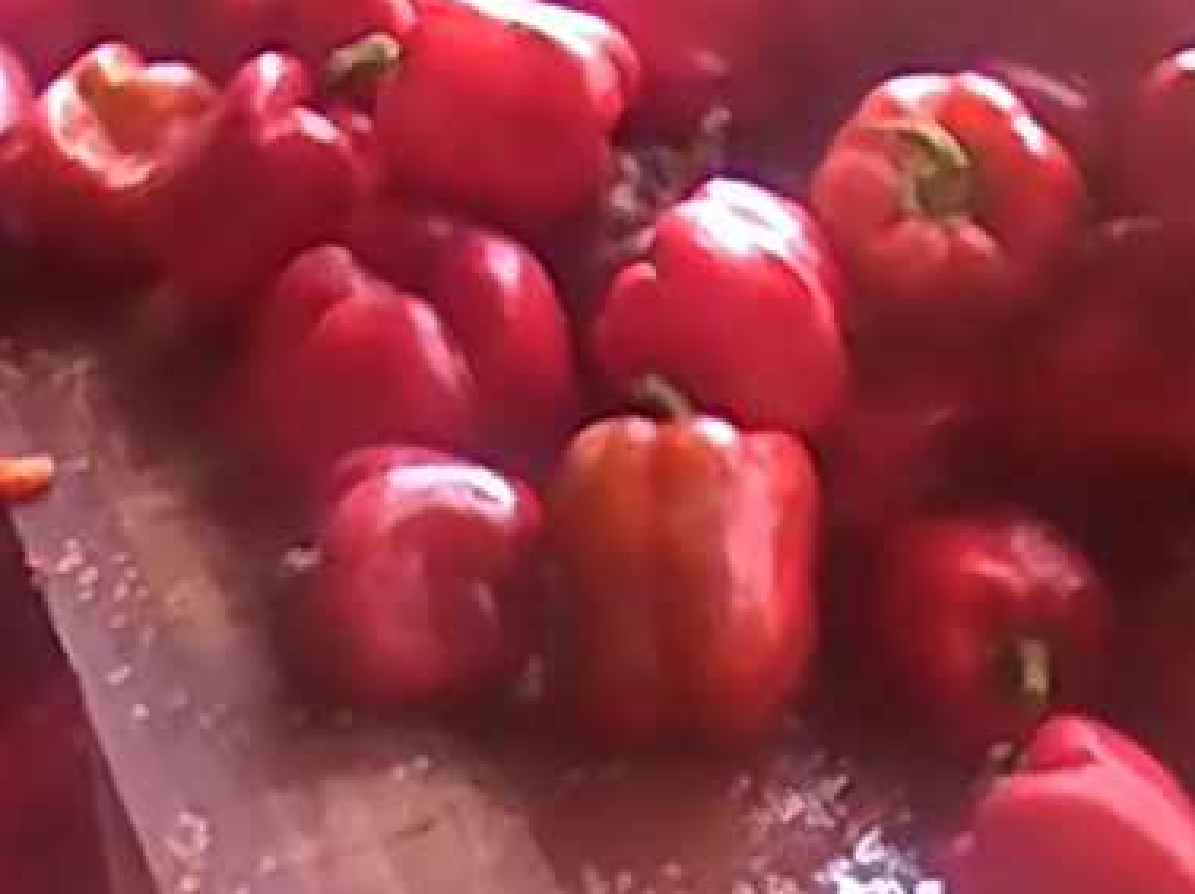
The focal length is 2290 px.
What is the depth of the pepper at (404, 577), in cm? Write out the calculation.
Opposite edges: (414, 446), (414, 705)
Physical size ≈ 7.8 cm
Size in pixels = 705 − 446 = 259 px
Distance from the camera = focal length × physical size / size in pixels = 2290 × 7.8 / 259 = 69.0 cm
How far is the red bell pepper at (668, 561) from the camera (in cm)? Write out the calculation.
Opposite edges: (654, 376), (654, 741)
Physical size ≈ 11.0 cm
Size in pixels = 741 − 376 = 365 px
Distance from the camera = focal length × physical size / size in pixels = 2290 × 11.0 / 365 = 69.0 cm
